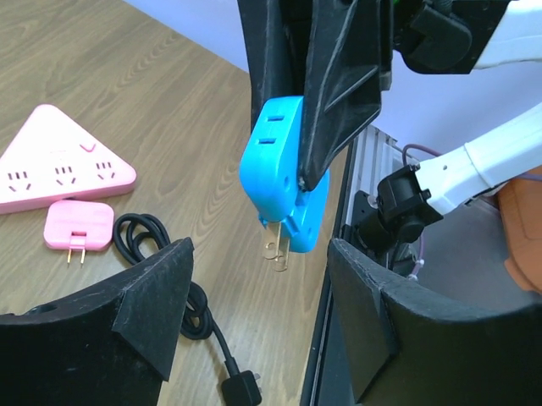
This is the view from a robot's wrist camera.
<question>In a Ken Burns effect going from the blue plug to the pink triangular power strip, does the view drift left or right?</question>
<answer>left</answer>
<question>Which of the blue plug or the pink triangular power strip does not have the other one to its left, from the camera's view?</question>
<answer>the pink triangular power strip</answer>
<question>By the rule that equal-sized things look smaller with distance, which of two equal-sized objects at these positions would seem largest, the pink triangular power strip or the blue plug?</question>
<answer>the blue plug</answer>
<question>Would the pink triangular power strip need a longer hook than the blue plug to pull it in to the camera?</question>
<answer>yes</answer>
